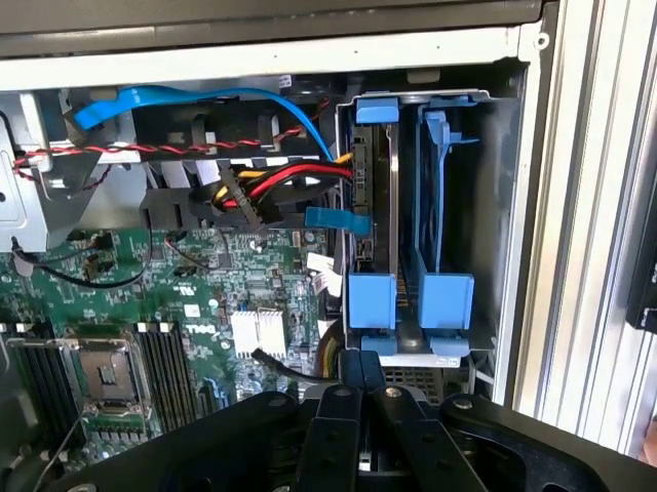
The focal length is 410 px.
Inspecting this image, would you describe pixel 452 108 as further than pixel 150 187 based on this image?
No

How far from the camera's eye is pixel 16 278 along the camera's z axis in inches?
14.12

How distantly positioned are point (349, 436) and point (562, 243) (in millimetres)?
310

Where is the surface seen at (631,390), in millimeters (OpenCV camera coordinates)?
(275, 127, 361)

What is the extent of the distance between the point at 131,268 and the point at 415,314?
0.256m

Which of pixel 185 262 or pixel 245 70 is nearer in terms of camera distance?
pixel 245 70

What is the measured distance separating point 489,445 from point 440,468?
0.094 ft

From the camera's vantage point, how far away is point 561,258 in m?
0.331

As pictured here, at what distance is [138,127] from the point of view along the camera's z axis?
22.2 cm

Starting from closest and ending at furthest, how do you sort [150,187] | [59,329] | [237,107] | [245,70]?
[245,70], [237,107], [150,187], [59,329]

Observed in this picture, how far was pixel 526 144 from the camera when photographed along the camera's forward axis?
143 millimetres

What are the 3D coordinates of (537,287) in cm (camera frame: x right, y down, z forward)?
(17.6, 3.1, 33.8)

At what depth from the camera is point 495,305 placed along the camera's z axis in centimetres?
18.0

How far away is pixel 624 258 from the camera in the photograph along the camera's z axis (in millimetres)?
325

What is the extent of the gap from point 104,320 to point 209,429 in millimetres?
327

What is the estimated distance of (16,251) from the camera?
258mm

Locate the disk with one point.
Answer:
[374, 210]

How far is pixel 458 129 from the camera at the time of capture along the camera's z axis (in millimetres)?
192
